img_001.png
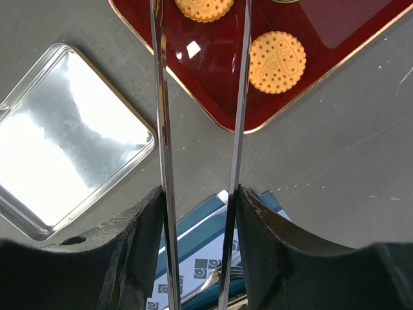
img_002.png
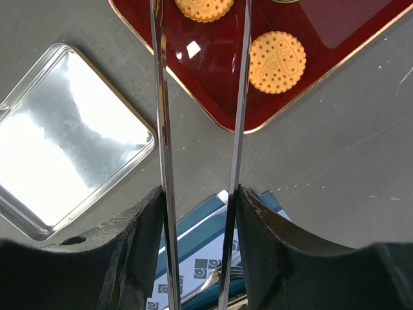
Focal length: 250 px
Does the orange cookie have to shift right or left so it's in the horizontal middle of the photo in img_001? left
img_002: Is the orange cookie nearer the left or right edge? right
